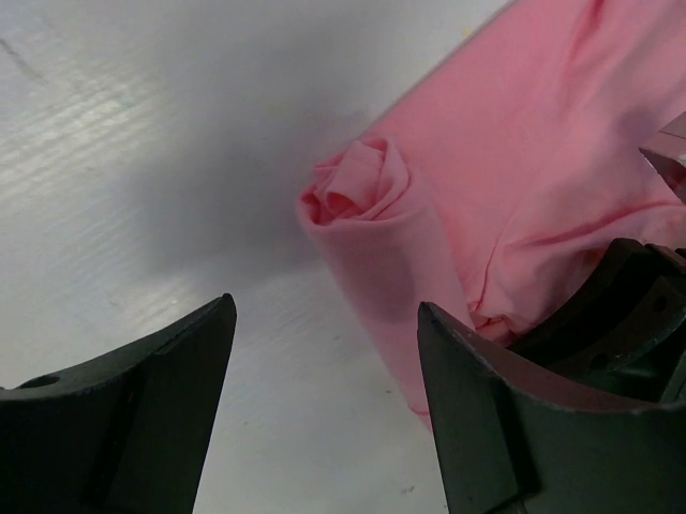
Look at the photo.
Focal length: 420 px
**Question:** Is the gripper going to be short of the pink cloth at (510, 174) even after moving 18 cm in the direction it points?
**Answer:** No

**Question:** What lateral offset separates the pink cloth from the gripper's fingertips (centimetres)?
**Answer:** 9.1 cm to the right

